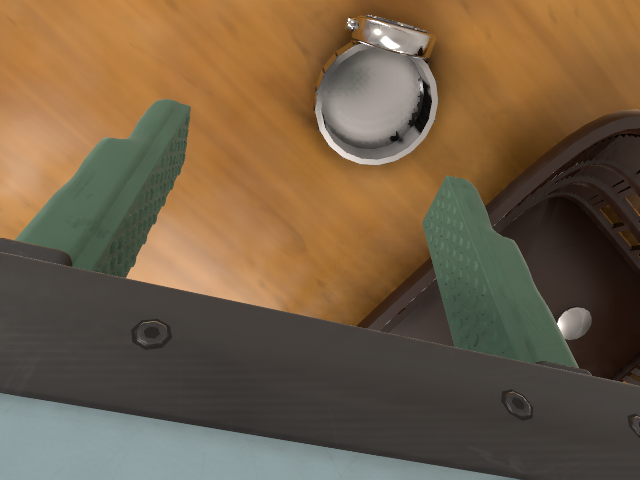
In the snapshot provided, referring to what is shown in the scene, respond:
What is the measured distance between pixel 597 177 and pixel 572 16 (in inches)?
3.46

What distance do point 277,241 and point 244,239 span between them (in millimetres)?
19

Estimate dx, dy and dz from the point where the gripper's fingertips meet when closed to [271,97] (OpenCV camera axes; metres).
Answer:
(-0.025, -0.054, 0.104)

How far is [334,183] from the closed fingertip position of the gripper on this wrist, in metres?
0.122

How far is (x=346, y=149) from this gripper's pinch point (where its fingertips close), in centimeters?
10.8

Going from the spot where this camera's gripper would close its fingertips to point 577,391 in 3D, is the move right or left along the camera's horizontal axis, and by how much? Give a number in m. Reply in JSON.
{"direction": "right", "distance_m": 0.040}

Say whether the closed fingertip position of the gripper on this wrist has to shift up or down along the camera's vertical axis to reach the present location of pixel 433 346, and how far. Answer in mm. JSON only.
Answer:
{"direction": "down", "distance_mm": 39}

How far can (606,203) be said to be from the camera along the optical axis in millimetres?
275

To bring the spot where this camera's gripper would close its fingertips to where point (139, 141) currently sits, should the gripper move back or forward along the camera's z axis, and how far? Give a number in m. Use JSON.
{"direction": "back", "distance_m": 0.037}

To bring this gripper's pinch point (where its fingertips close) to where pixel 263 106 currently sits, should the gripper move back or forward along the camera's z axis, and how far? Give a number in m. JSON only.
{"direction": "forward", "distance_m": 0.105}

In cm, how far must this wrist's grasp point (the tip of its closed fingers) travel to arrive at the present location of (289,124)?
11.7

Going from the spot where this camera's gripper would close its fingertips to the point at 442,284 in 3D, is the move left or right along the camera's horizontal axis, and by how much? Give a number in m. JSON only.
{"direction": "right", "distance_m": 0.036}

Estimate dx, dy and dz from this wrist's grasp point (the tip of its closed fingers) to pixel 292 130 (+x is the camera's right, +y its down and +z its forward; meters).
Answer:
(-0.014, -0.038, 0.110)

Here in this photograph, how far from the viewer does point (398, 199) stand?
0.279 meters

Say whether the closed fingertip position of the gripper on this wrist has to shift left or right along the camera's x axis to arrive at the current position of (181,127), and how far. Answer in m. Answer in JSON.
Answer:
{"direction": "left", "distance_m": 0.037}

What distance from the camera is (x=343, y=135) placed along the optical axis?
263 mm

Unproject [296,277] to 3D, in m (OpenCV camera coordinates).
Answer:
(-0.014, 0.023, 0.288)

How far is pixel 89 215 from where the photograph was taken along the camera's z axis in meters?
0.089

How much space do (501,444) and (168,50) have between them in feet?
0.797

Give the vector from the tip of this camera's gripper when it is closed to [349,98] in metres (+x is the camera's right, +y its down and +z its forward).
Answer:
(0.017, -0.053, 0.103)
